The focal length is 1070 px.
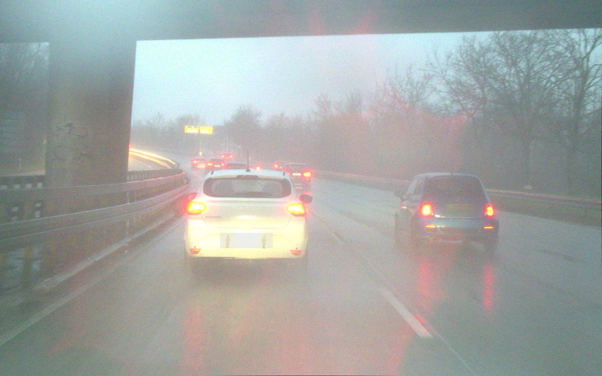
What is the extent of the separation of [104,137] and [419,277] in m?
8.18

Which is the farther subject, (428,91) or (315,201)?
(428,91)

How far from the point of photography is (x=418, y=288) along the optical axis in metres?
19.2

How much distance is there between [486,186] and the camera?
755 inches

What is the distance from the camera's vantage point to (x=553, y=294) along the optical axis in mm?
18795

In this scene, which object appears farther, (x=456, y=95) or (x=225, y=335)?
(x=456, y=95)

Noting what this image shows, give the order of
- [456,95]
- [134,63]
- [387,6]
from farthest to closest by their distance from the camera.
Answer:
[134,63] > [387,6] > [456,95]

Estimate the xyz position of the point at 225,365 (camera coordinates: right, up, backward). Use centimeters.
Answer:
(-91, -225, -1341)

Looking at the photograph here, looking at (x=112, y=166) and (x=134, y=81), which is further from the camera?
(x=134, y=81)

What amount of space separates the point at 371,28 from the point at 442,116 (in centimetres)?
649

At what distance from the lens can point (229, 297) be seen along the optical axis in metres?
13.6

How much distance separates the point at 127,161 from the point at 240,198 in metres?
15.2

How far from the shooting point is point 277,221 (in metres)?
13.7

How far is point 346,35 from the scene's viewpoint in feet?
86.3

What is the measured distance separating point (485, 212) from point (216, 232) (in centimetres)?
700

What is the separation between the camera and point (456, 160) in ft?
63.0

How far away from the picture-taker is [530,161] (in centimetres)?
1914

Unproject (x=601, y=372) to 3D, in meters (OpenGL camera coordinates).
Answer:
(2.28, -1.41, -8.11)

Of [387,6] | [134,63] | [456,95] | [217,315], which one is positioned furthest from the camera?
[134,63]

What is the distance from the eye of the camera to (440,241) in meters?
19.1

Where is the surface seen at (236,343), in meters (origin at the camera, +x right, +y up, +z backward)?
(-0.79, -1.99, -13.53)

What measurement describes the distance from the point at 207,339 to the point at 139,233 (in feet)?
5.19

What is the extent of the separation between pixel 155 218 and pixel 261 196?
4.52 ft
